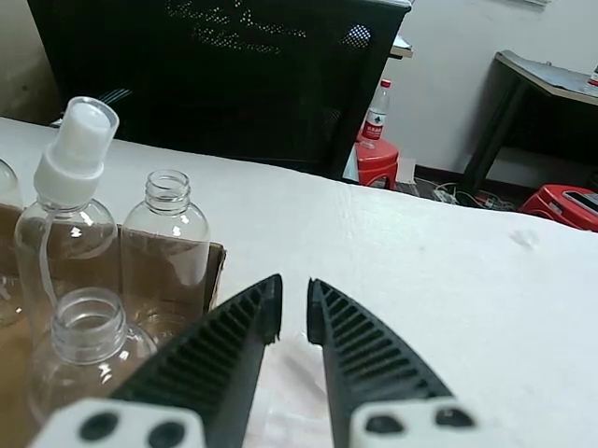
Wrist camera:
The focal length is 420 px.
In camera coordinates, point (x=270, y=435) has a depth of 23cm.
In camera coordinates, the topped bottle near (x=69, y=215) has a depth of 18cm.
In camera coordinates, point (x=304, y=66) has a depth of 58cm.
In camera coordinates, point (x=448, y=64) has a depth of 209cm.
